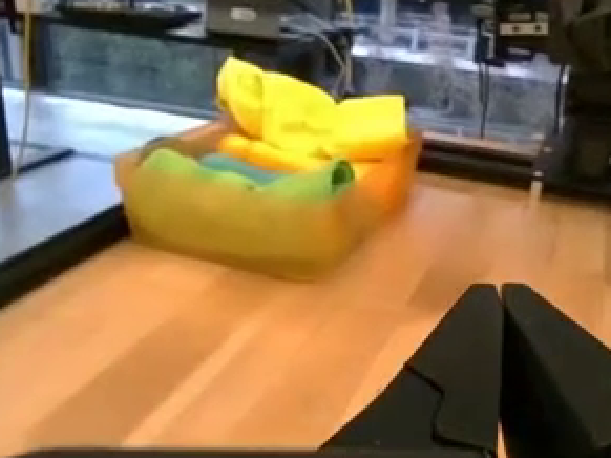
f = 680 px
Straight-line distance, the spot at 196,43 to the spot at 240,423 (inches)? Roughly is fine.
75 inches
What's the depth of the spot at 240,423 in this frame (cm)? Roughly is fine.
38 centimetres
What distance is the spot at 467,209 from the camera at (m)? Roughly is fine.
0.67 metres
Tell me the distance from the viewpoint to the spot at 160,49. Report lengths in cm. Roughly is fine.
366 centimetres
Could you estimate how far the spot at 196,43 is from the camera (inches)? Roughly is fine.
84 inches
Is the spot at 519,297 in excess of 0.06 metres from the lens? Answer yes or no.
Yes
